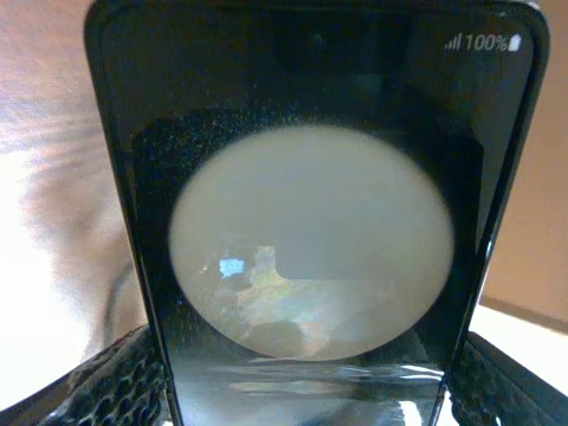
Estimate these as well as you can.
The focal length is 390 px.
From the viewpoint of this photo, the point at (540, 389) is 62mm away.
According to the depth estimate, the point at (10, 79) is 225mm from the camera.
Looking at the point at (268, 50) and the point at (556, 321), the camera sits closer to the point at (268, 50).
